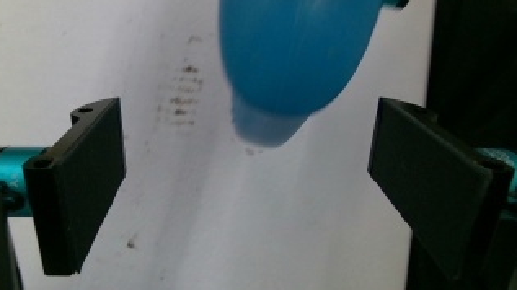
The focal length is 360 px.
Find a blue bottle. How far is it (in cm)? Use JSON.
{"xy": [297, 20], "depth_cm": 10.4}
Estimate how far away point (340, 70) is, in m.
0.113
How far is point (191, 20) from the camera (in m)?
0.377
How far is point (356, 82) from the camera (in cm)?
36.2
